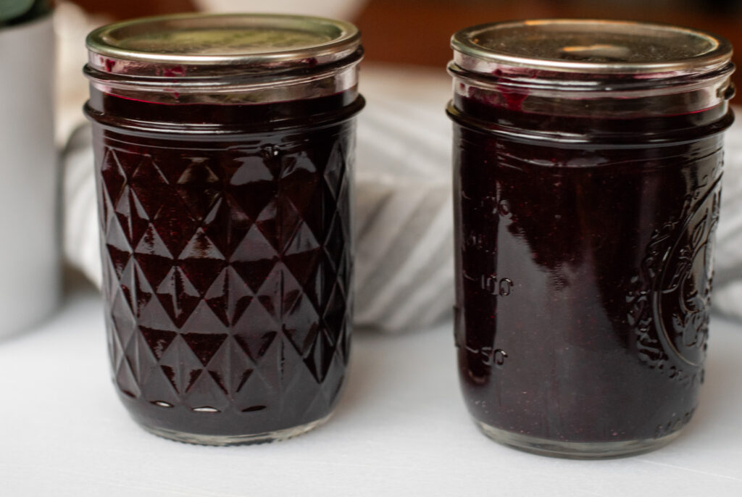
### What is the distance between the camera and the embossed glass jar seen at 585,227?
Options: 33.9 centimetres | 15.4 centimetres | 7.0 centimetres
33.9 centimetres

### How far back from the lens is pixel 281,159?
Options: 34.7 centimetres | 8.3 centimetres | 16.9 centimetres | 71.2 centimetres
34.7 centimetres

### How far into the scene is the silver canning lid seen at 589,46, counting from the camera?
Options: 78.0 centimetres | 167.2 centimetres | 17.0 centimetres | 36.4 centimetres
36.4 centimetres

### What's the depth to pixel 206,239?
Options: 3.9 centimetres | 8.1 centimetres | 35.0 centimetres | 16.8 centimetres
35.0 centimetres

